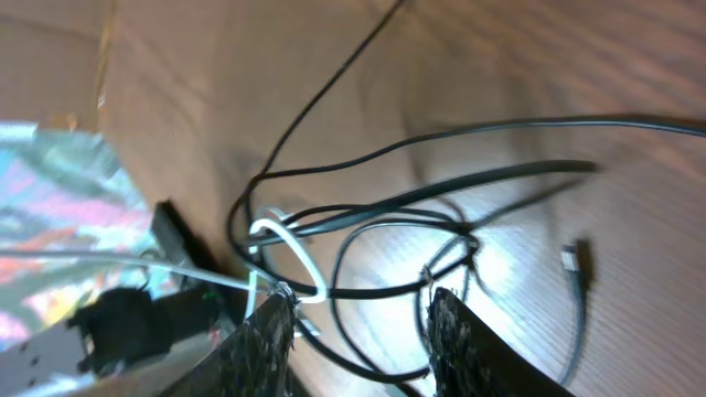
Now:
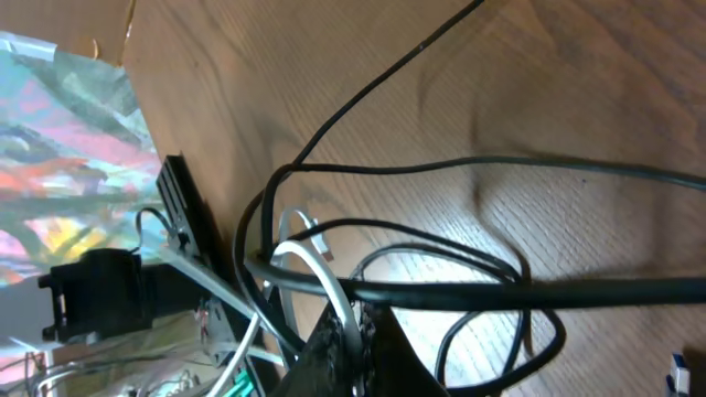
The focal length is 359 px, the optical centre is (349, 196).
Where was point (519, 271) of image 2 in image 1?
[456, 220]
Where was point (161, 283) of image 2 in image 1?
[172, 313]
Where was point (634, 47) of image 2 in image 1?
[494, 38]
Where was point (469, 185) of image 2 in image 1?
[409, 164]
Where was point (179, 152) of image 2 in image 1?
[167, 198]
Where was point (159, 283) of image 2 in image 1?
[170, 312]
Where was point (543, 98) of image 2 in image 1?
[445, 86]
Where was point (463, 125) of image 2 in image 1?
[395, 118]
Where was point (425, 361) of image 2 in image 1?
[406, 315]
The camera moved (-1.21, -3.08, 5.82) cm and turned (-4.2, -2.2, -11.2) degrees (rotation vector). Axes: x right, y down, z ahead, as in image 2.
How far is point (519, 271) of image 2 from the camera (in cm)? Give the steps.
Match in image 1: (456, 220)
Lens distortion: small
Corrected for the turn = (456, 220) rotated by (4.2, 2.2, 11.2) degrees = (466, 216)
Shift in y = 216 - 271 = -55 px
Pixels from centre = 216 - 196 = 20 px
Depth = (focal length * move down - pixels from centre * move ahead) / shift = (359 * (-3.08) - 20 * 5.82) / (-55) = (-1105.72 - 116.4) / (-55) = -1222.12 / (-55) = 22.2 cm
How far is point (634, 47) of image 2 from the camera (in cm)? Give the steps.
Match in image 1: (494, 38)
Lens distortion: small
Corrected for the turn = (494, 38) rotated by (4.2, 2.2, 11.2) degrees = (548, 37)
Shift in x = 548 - 634 = -86 px
Pixels from centre = 548 - 349 = 199 px
Depth = (focal length * move right - pixels from centre * move ahead) / shift = (359 * (-1.21) - 199 * 5.82) / (-86) = (-434.39 - 1158.18) / (-86) = -1592.57 / (-86) = 18.5 cm
